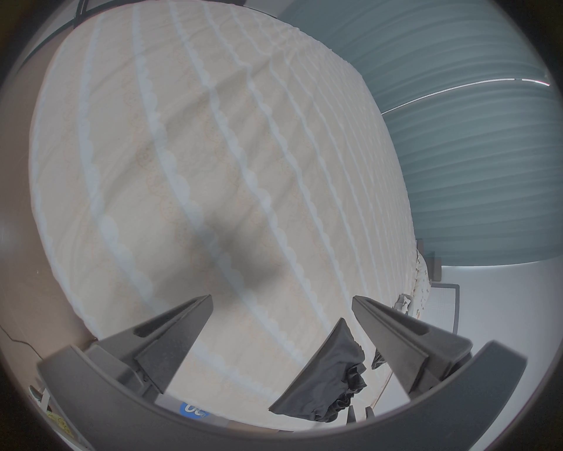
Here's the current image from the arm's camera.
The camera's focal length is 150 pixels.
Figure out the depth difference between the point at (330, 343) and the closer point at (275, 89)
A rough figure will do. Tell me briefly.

Estimated 3 centimetres.

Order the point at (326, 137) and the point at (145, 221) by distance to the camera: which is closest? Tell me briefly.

The point at (145, 221) sits closer.

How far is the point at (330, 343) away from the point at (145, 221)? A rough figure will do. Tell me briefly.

Roughly 34 centimetres.

